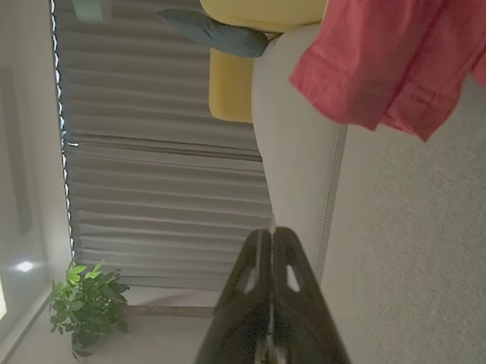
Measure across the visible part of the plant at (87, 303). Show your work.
Physical span ≈ 71.2 cm
Edges: (51, 329), (118, 282)
Span in pixels = sqrt((118 - 51)^2 + (329 - 282)^2) = 82 px
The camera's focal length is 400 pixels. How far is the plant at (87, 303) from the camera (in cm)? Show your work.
Distance from the camera = focal length * physical span / span in pixels = 400 * 71.2 / 82 = 347.3 cm
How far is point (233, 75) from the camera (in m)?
2.824
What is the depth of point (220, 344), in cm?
6.9
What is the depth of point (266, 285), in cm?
8.3
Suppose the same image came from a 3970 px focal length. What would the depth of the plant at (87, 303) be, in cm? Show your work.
Distance from the camera = focal length * physical span / span in pixels = 3970 * 71.2 / 82 = 3447.1 cm
